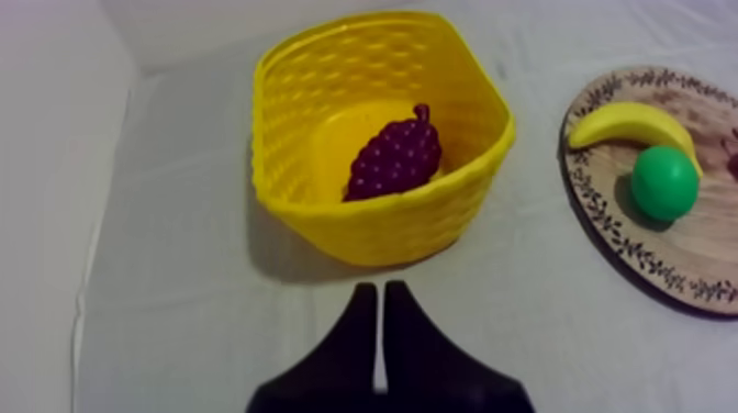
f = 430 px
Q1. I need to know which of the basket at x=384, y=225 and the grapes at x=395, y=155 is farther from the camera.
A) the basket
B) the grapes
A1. B

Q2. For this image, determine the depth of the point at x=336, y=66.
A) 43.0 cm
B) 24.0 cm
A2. A

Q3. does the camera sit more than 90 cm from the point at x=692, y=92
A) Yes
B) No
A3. B

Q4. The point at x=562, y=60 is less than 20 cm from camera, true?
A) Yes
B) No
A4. B

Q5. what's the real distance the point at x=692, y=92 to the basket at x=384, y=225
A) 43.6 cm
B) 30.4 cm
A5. A

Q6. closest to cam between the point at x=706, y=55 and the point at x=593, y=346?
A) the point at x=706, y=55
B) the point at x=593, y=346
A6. B

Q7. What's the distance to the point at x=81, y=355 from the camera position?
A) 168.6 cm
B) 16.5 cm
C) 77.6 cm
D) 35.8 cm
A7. D

